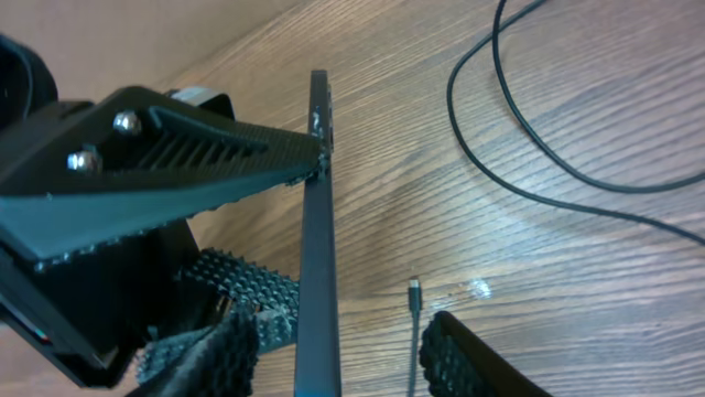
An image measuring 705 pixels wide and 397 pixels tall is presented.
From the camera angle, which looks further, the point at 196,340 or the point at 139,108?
the point at 196,340

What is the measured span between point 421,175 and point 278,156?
0.26m

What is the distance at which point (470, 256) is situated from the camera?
31.1 cm

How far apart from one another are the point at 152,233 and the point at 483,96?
0.30m

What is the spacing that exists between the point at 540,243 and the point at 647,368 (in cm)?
10.7

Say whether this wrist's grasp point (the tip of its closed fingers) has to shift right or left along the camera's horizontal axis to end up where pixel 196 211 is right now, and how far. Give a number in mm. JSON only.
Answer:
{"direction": "left", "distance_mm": 40}

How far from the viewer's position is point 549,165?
11.88 inches

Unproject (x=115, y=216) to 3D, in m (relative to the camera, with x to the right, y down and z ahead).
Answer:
(-0.058, 0.005, 0.087)

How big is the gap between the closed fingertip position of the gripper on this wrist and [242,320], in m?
0.03

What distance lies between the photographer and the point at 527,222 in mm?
299

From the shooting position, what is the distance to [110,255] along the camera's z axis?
0.13 meters

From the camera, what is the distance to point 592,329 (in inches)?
10.45

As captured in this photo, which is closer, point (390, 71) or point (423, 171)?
point (423, 171)

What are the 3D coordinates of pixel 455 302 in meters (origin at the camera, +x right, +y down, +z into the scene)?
(0.091, 0.091, 0.307)

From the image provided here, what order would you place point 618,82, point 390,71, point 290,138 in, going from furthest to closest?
1. point 390,71
2. point 618,82
3. point 290,138

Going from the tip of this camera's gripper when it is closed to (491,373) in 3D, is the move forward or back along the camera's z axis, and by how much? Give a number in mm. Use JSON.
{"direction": "back", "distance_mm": 33}

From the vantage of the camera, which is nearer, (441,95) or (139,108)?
(139,108)

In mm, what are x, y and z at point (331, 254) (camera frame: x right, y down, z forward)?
(-4, 13, 83)

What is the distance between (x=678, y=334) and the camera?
0.25 metres

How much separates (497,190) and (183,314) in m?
0.26

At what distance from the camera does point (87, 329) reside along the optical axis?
0.12 meters

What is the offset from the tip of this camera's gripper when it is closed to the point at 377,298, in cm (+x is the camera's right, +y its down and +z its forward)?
(2.6, 6.0, 24.1)

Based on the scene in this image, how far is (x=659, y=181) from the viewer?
0.882 feet

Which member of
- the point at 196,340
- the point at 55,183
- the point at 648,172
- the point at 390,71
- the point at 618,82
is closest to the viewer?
the point at 55,183

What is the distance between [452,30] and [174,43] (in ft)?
1.17

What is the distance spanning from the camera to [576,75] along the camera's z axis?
1.013 ft
